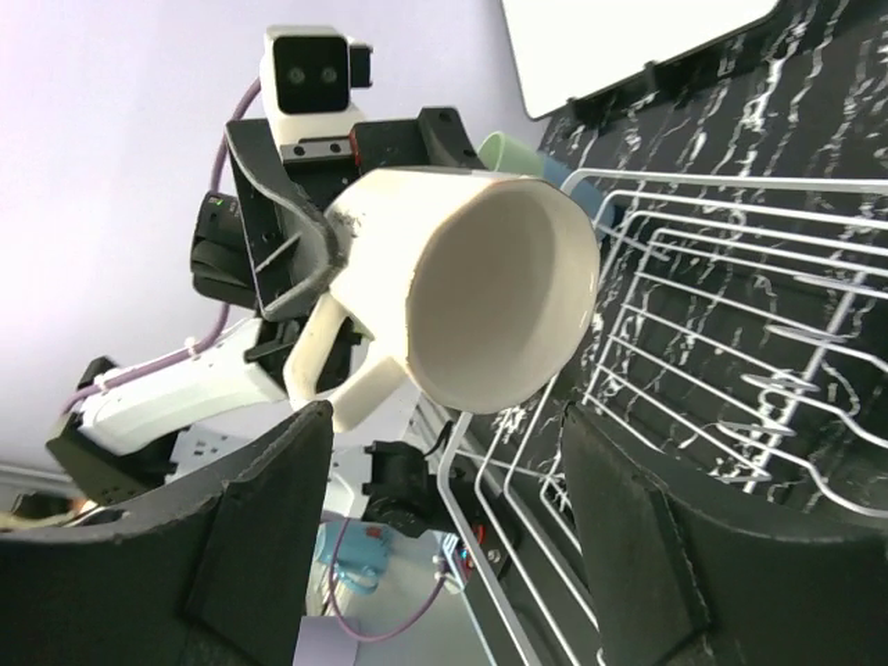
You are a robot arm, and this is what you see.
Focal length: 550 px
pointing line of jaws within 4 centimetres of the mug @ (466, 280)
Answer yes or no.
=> Yes
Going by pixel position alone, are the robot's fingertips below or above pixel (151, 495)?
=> Above
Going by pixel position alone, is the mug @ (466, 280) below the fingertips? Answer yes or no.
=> No
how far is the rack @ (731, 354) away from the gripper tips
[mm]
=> Approx. 323 millimetres
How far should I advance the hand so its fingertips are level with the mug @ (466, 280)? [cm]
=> Approx. 6.9 centimetres
